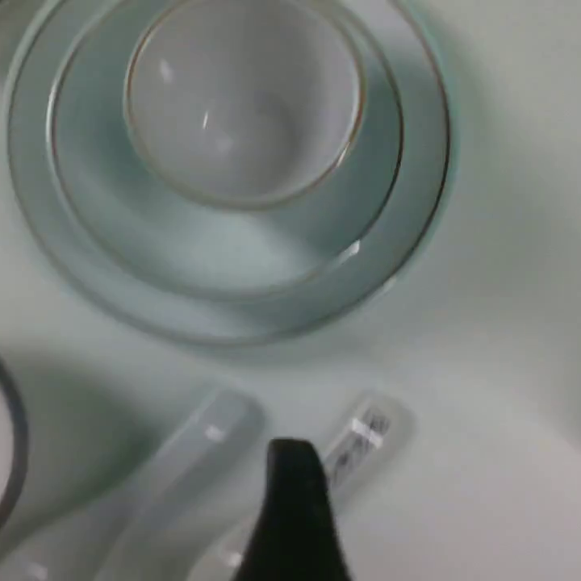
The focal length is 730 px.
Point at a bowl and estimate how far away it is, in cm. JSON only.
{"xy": [244, 108], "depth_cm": 30.6}
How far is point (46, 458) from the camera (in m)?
0.32
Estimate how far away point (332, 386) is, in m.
0.31
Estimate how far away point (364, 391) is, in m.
0.31
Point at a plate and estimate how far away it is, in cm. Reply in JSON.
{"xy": [398, 260], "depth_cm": 30.8}
